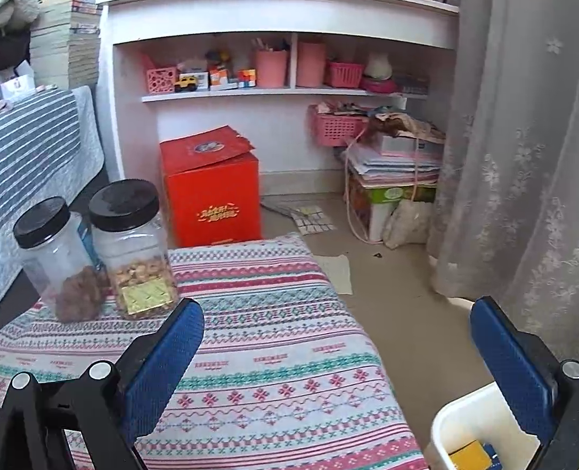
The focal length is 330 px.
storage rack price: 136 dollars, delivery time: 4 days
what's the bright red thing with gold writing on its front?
a cardboard box

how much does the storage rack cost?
136 dollars

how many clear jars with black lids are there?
two

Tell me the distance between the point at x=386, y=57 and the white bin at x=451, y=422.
0.995 m

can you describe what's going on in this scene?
a gripper is reaching over a table covered with a striped, patterned cloth, with some containers and a box sitting on it. behind it there's a white shelf unit holding small items, plus a pile of papers and other stuff. a grey curtain hangs on the right, and a white bin sits in the lower right corner.

